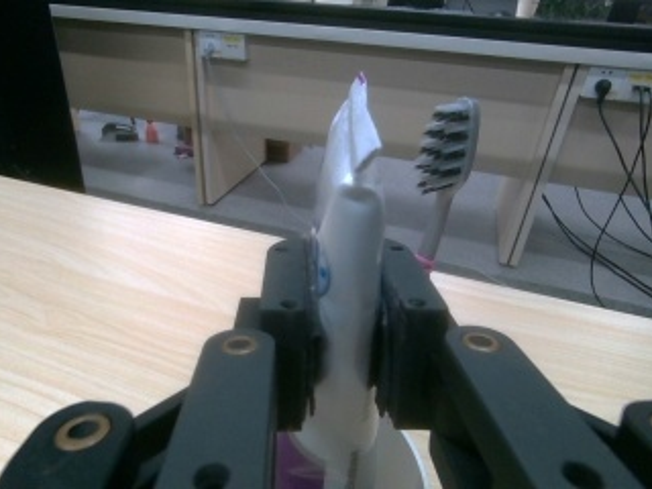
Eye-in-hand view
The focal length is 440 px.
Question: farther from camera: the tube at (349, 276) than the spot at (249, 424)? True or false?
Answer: true

